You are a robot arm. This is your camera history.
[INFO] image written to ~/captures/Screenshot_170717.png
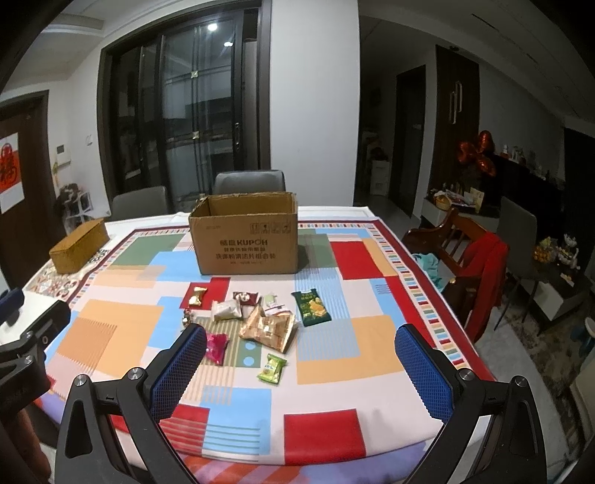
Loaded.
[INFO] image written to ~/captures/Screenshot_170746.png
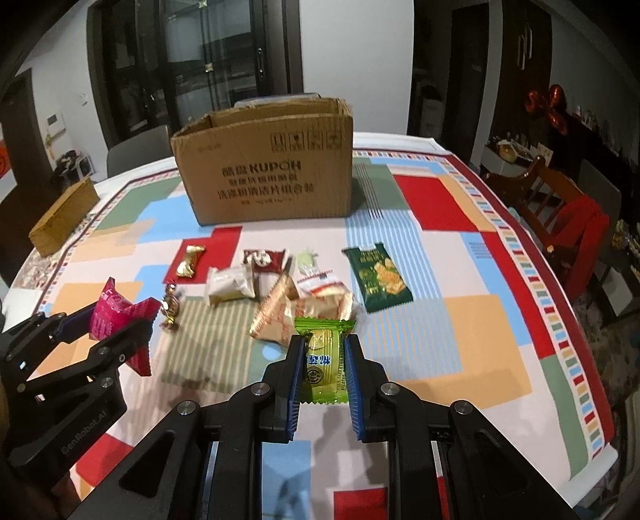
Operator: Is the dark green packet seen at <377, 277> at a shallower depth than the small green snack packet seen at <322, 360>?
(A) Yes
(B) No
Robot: B
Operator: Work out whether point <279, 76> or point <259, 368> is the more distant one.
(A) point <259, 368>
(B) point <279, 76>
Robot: B
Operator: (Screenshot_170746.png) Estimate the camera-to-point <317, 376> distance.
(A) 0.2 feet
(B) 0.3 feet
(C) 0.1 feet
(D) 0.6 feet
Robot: B
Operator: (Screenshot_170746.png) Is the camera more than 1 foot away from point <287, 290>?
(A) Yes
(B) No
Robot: B
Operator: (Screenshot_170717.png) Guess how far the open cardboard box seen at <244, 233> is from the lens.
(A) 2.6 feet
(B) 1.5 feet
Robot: B
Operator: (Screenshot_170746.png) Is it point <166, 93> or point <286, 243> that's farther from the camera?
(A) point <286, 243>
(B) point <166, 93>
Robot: B
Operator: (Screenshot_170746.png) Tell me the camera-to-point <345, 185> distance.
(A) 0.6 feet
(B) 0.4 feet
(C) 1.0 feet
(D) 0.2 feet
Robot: C
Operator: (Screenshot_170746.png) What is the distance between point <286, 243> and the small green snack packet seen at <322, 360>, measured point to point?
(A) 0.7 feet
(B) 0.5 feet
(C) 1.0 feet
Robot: A
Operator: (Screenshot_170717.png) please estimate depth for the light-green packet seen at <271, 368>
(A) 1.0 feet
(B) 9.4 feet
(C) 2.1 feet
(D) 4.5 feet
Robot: A
